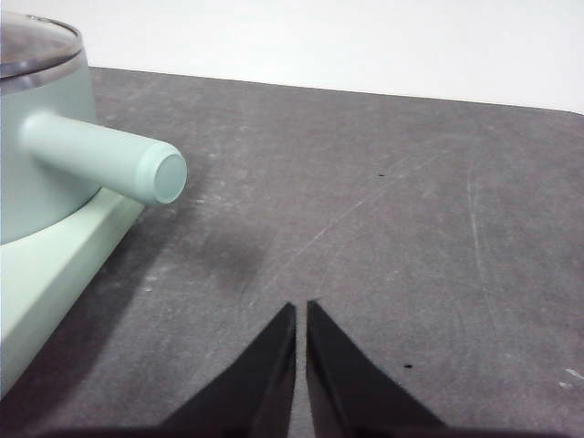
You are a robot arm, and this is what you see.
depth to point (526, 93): 66 centimeters
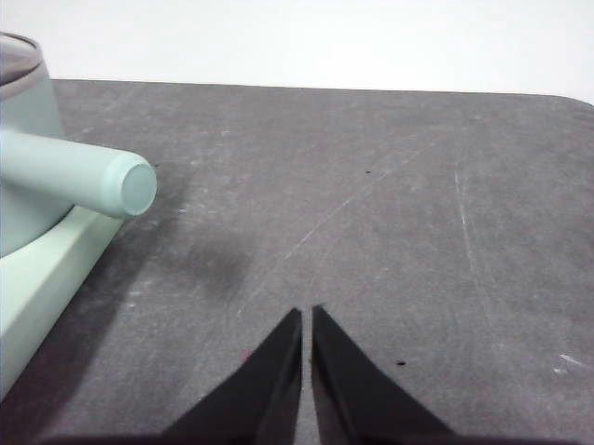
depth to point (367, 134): 53 centimeters
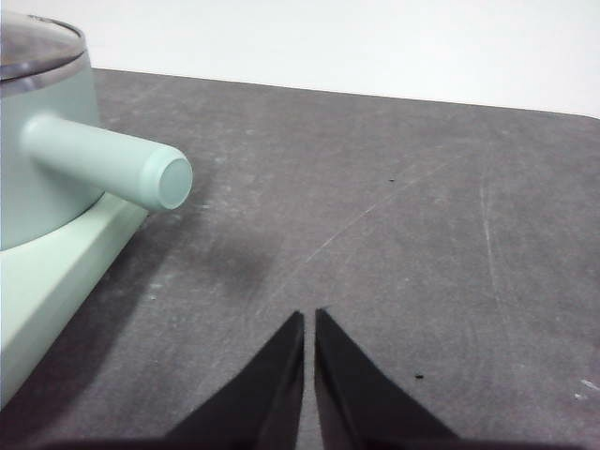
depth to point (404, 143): 53 centimeters
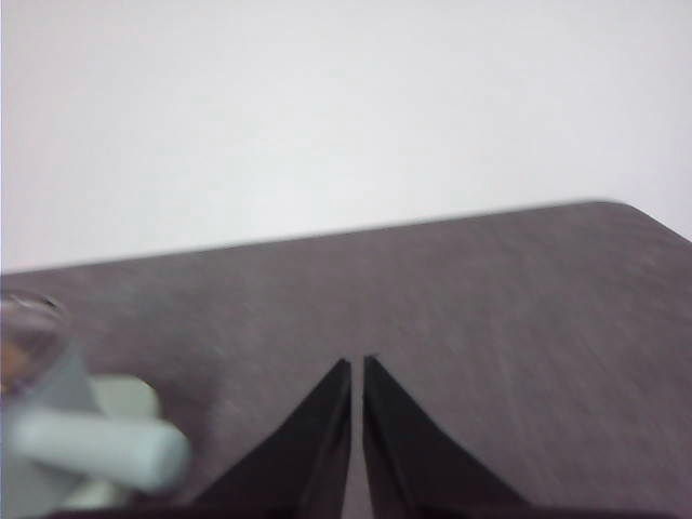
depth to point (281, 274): 64 centimeters
